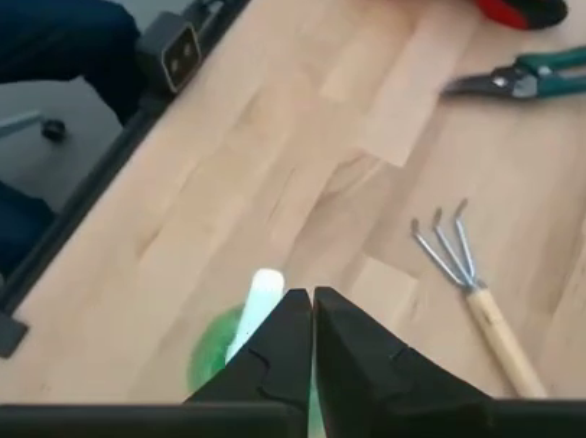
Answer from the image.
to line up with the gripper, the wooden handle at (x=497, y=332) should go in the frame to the left.
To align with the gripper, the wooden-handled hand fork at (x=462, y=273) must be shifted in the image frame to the left.
